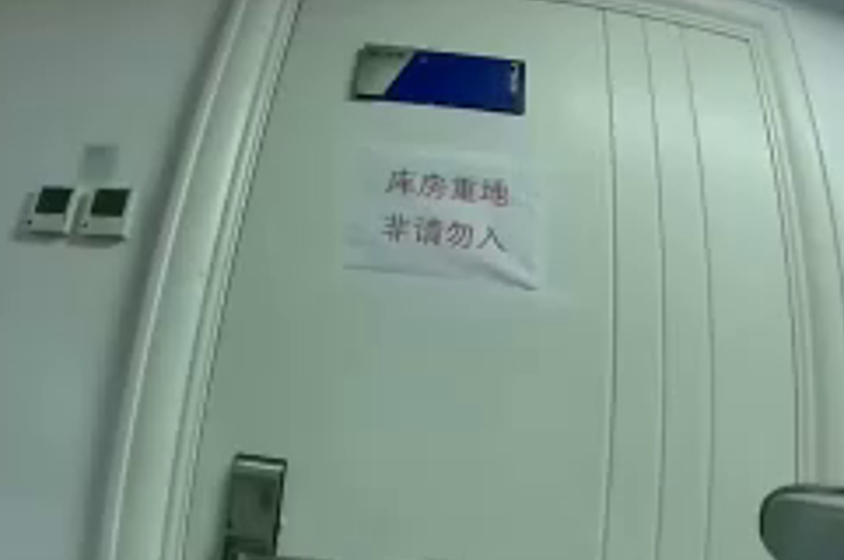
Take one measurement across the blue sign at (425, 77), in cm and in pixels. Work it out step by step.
True size ≈ 28.4 cm
Opposite edges: (355, 71), (523, 87)
Size in pixels = √((523 - 355)² + (87 - 71)²) = 169 px
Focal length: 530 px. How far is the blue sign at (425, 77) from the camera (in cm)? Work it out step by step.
Depth = focal length × true size / size in pixels = 530 × 28.4 / 169 = 89.1 cm
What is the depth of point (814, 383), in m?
0.696
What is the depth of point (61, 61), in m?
0.864
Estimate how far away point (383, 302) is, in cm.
74.0
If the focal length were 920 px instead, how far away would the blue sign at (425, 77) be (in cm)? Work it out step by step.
Depth = focal length × true size / size in pixels = 920 × 28.4 / 169 = 154.6 cm
